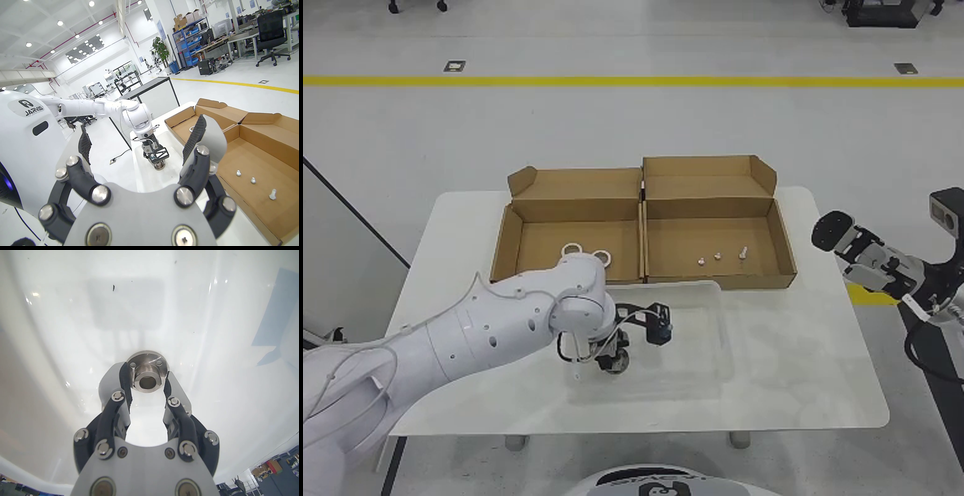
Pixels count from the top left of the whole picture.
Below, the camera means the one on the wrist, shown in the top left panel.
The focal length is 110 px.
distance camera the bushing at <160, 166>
0.51 m

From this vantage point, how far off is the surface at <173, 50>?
4.72 m

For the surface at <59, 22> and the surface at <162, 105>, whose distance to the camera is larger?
The surface at <59, 22>

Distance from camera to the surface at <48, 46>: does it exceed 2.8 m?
Yes

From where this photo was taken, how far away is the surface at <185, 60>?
4.90 m

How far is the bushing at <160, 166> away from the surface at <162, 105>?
0.81 m

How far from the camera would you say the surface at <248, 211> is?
0.25 m

